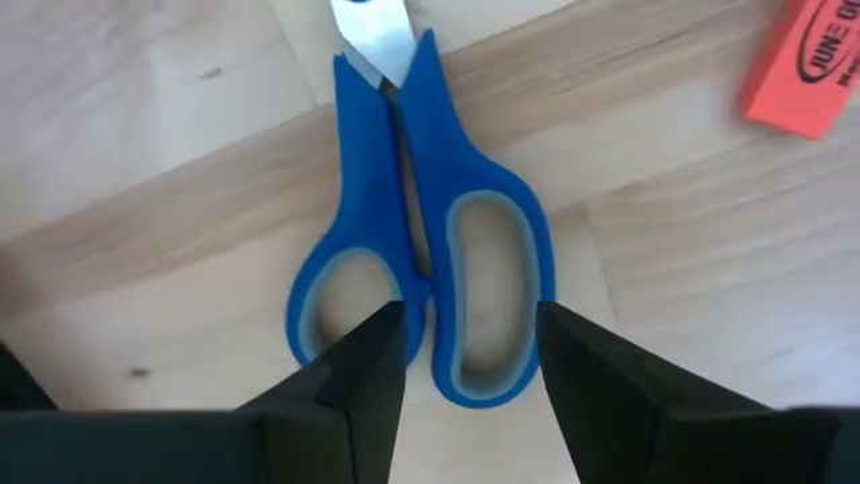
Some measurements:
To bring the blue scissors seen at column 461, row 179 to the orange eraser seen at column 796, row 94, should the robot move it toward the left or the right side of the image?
Right.
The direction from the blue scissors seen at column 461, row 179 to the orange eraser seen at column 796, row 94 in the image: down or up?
Up.
